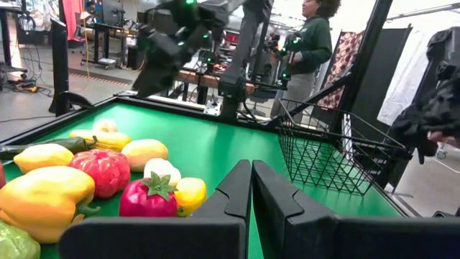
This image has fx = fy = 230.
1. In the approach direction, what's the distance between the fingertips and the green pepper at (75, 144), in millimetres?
approx. 269 millimetres
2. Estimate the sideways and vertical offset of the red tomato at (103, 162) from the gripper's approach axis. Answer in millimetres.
left by 192 millimetres, down by 98 millimetres
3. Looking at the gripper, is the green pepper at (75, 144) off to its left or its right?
left
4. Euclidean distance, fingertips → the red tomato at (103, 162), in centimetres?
approx. 29.1 centimetres
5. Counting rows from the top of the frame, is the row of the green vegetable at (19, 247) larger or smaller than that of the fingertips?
larger
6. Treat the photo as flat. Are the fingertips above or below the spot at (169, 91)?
below
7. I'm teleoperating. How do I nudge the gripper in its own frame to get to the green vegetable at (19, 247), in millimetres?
left by 198 millimetres, down by 111 millimetres, forward by 60 millimetres
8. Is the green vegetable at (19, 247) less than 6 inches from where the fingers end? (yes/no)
no
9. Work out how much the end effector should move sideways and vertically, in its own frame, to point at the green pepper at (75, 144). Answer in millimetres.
left by 280 millimetres, down by 101 millimetres
